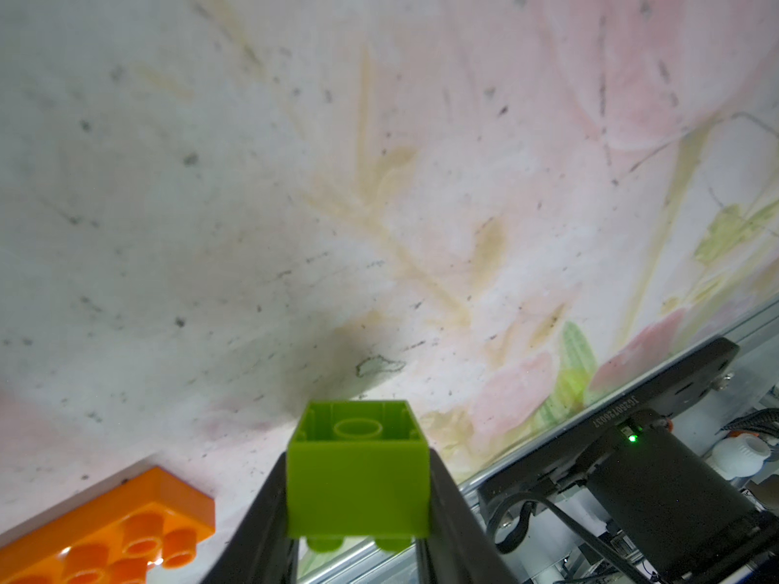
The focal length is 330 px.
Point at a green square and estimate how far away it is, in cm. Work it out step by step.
Location: (358, 481)
Opposite edges: (287, 475), (429, 475)
Span in the image = 429 - 287 = 142 px
True span ≈ 3.1 cm
Depth = focal length * true span / span in the image = 330 * 3.1 / 142 = 7.2 cm
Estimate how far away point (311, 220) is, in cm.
7.1
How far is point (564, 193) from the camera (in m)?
0.094
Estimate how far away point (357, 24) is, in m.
0.054
